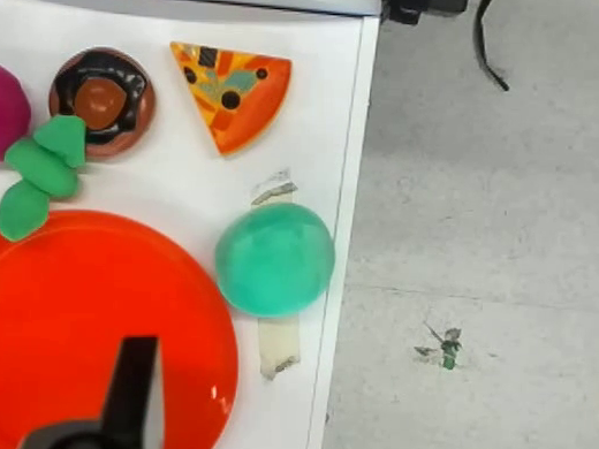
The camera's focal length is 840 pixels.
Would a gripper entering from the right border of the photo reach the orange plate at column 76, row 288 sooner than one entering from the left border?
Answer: No.
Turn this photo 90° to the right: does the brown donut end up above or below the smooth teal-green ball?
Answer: Above.
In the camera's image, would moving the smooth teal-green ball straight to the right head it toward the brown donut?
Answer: No.
